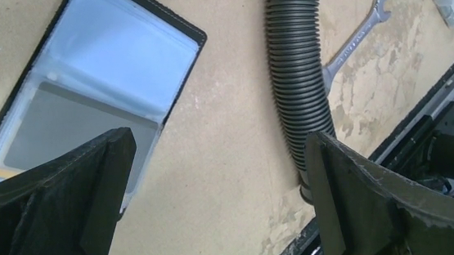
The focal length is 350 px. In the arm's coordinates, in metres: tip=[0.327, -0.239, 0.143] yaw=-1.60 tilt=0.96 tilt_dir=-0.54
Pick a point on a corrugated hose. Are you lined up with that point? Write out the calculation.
Corrugated hose: at (294, 43)
Spot straight below the gripper: (125, 105)
Gap right in the image ≈ 0.140 m
Gap up in the image ≈ 0.048 m
Image right, in the arm's axes = (cos(yaw), sin(yaw)) = (cos(-1.60), sin(-1.60)) = (-0.029, -1.000)
Image up, in the arm's axes = (-sin(yaw), cos(yaw)) = (1.000, -0.029)
Move = gap right · image right + gap up · image up = 0.140 · (-0.029, -1.000) + 0.048 · (1.000, -0.029) = (0.044, -0.141) m
Target = tip + move = (0.327, -0.239) + (0.044, -0.141) = (0.371, -0.380) m
Length of the move = √(0.044² + (-0.141)²) = 0.148 m
Lined up (within 0.02 m)? 0.148 ≥ 0.02, so no
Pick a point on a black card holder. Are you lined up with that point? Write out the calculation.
Black card holder: at (105, 73)
Spot straight below the gripper: (125, 105)
Gap right in the image ≈ -0.014 m
Gap up in the image ≈ 0.022 m
Image right, in the arm's axes = (cos(yaw), sin(yaw)) = (cos(-1.60), sin(-1.60)) = (-0.029, -1.000)
Image up, in the arm's axes = (-sin(yaw), cos(yaw)) = (1.000, -0.029)
Move = gap right · image right + gap up · image up = -0.014 · (-0.029, -1.000) + 0.022 · (1.000, -0.029) = (0.022, 0.013) m
Target = tip + move = (0.327, -0.239) + (0.022, 0.013) = (0.349, -0.226) m
Length of the move = √(0.022² + 0.013²) = 0.026 m
Lined up (within 0.02 m)? 0.026 ≥ 0.02, so no
